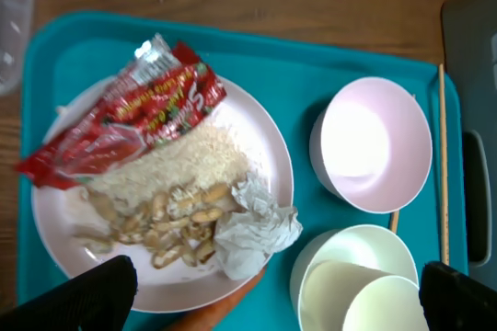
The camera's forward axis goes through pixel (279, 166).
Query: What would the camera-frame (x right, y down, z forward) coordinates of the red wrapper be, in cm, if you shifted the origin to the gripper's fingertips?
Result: (-9.6, -6.6, 11.0)
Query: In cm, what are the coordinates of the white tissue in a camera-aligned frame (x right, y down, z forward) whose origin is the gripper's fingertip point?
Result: (-1.6, 1.5, 12.6)
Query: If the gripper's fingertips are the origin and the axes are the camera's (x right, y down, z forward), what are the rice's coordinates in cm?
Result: (-6.2, -3.9, 14.6)
